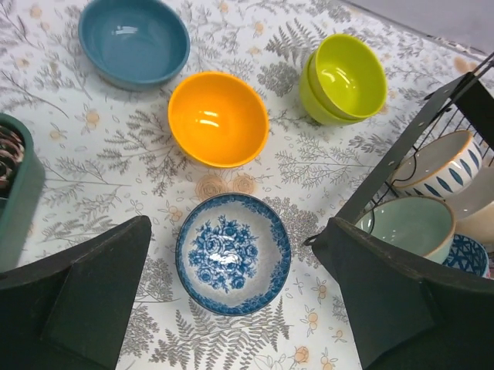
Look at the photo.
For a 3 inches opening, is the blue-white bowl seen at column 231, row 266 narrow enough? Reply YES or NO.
NO
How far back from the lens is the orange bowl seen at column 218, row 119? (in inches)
14.2 inches
